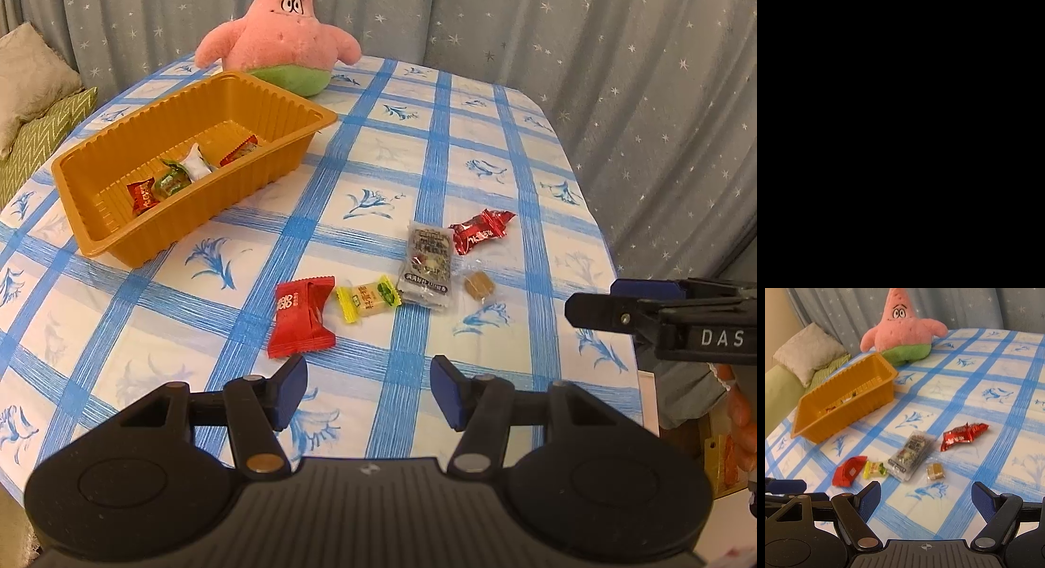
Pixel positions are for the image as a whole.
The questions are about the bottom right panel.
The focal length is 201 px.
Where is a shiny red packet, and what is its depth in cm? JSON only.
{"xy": [963, 437], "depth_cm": 29.6}
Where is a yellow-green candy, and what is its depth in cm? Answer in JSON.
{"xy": [875, 468], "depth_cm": 30.3}
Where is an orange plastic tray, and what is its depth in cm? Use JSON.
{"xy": [879, 398], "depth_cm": 41.8}
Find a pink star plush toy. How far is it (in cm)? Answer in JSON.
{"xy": [901, 333], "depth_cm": 47.1}
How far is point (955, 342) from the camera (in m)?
0.600
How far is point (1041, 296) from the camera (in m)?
0.460
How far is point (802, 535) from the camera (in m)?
0.053
